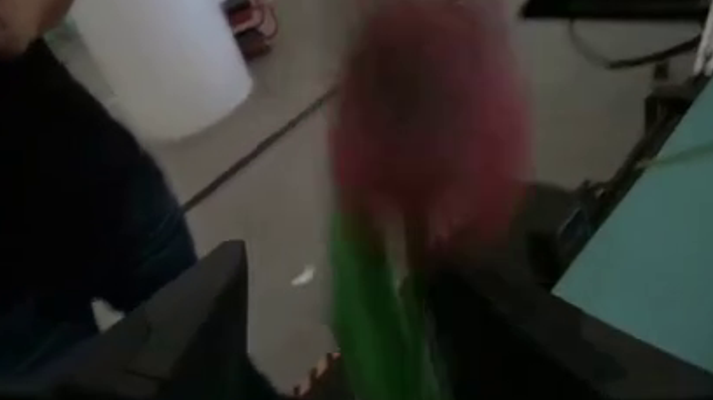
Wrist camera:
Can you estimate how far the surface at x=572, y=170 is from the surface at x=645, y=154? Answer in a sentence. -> From the surface at x=645, y=154 to the surface at x=572, y=170 it is 133.5 cm.
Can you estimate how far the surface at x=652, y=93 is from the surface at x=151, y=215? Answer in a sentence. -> From the surface at x=151, y=215 to the surface at x=652, y=93 it is 62.9 cm.
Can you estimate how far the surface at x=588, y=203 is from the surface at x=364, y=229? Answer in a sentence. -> From the surface at x=364, y=229 to the surface at x=588, y=203 it is 44.6 cm.
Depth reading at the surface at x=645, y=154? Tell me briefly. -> The surface at x=645, y=154 sits 57.2 cm from the camera.
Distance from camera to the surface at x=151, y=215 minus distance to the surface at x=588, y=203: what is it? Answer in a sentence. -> From the viewpoint, the surface at x=151, y=215 is farther than the surface at x=588, y=203 by approximately 26.2 cm.
